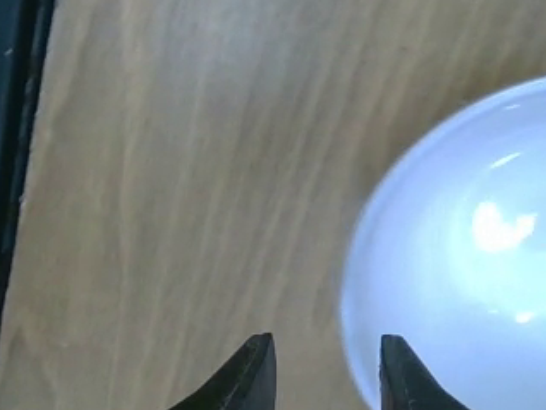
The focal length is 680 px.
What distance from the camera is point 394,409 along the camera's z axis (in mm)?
97

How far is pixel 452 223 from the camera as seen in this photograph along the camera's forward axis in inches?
8.09

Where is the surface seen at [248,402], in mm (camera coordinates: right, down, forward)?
(-4, 32, 107)

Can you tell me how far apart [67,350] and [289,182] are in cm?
11.4

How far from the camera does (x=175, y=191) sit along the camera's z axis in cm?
23.3

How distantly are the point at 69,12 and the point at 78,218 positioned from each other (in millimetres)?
69

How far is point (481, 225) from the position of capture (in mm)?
205

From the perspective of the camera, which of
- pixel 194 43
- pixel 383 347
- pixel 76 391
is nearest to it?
pixel 383 347

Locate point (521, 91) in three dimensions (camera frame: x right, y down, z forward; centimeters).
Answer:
(6.9, -3.2, 18.3)

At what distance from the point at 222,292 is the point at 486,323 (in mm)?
93

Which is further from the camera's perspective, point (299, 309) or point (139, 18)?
point (299, 309)

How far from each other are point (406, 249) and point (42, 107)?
0.418 ft

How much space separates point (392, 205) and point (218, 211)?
6.2cm

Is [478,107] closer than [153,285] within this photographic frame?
Yes

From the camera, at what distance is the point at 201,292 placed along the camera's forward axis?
0.245m

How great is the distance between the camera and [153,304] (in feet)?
0.822

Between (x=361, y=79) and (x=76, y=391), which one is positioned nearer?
(x=361, y=79)

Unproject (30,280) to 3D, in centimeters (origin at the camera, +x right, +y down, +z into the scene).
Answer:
(-8.9, 2.8, 25.8)

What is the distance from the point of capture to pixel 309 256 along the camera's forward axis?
0.231 m

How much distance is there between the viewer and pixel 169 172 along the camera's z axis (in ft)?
0.759

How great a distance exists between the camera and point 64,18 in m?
0.221

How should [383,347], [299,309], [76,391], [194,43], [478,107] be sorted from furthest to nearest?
[76,391] → [299,309] → [194,43] → [478,107] → [383,347]
